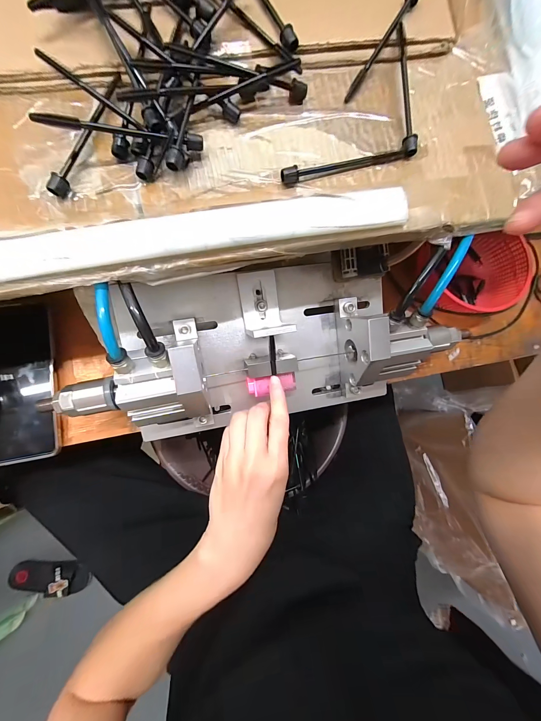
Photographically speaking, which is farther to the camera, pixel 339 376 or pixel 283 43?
pixel 339 376

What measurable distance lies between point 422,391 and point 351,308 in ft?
1.797

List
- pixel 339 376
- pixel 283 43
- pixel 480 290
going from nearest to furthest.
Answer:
1. pixel 283 43
2. pixel 339 376
3. pixel 480 290

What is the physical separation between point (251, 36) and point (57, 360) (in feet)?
1.113

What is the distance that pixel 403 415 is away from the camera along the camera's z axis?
0.865 meters

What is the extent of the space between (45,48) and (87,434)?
31.6 centimetres

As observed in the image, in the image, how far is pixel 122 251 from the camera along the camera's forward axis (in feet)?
0.597

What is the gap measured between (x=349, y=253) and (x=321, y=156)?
0.086 metres

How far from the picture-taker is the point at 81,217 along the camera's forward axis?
0.629 ft

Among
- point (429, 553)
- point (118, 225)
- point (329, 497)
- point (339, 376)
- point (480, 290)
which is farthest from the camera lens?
point (429, 553)

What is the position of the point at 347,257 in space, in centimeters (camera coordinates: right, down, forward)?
(7.6, -10.1, 27.1)

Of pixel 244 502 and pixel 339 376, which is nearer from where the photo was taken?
pixel 244 502

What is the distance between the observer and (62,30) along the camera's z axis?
0.626ft

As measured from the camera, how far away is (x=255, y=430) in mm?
235

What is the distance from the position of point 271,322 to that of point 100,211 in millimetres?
164

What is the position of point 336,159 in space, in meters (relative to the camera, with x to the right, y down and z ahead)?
(0.051, -0.155, 0.213)

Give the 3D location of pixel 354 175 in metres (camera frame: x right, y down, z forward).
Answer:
(0.065, -0.143, 0.213)

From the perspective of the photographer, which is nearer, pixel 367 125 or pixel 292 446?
pixel 367 125

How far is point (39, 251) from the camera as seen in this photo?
0.576 ft

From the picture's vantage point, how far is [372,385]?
319 mm

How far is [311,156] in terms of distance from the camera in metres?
0.212

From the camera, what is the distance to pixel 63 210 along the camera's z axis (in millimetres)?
191

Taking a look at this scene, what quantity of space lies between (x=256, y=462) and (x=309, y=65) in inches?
12.46
